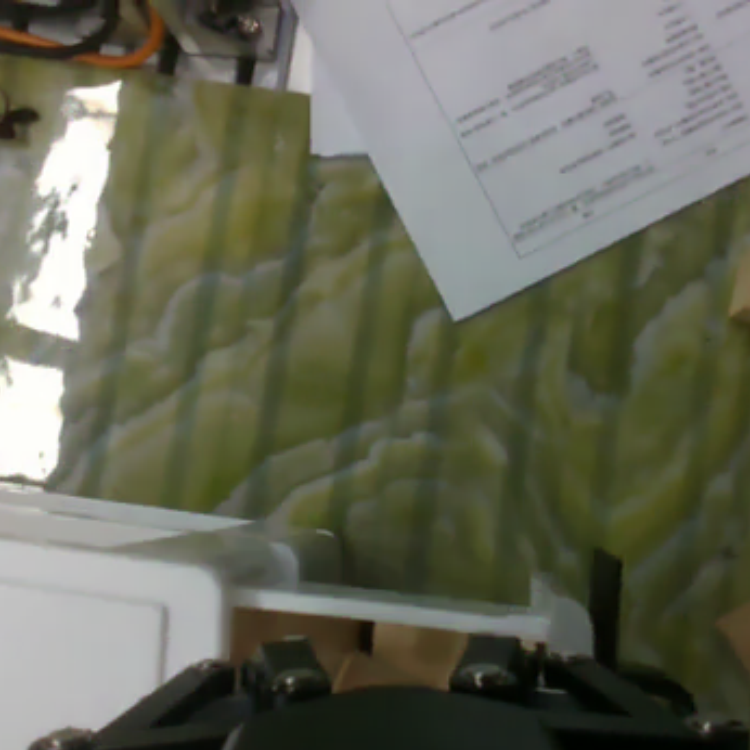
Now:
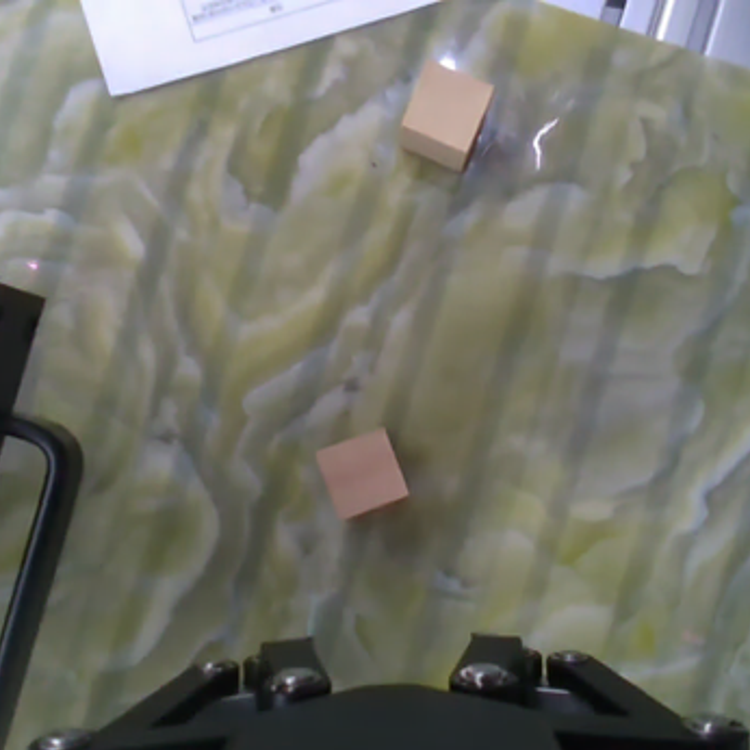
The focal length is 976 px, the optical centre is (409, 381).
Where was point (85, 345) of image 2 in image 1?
[470, 551]
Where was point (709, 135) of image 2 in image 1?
out of view
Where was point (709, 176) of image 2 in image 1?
out of view
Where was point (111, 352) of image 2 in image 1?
[494, 554]
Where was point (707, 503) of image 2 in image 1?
out of view
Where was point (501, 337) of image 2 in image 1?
out of view
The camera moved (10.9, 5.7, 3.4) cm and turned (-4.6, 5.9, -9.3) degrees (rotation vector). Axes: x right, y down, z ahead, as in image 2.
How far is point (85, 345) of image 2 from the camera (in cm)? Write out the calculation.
Match in image 1: (470, 551)
Lens distortion: small
With the camera's turn undone = (470, 551) rotated by (4.6, -5.9, 9.3) degrees = (348, 471)
Shift in x = 348 - 85 = 263 px
Pixels from centre = 348 - 409 = -61 px
Depth = (focal length * move right - pixels from centre * move ahead) / shift = (976 * 10.9 - (-61) * 3.4) / 263 = (10638.4 - (-207.4)) / 263 = 10845.8 / 263 = 41.2 cm
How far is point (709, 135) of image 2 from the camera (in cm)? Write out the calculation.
Match in image 1: out of view, so can't triangulate
Estimated depth ~ 43.0 cm
